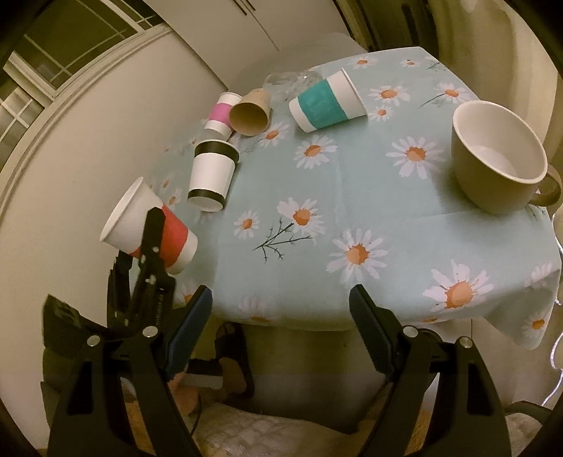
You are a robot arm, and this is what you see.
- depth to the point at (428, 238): 0.16 meters.
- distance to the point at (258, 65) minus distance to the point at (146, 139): -0.12 meters.
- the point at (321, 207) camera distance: 0.23 meters.
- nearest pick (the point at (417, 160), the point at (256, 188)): The point at (417, 160).
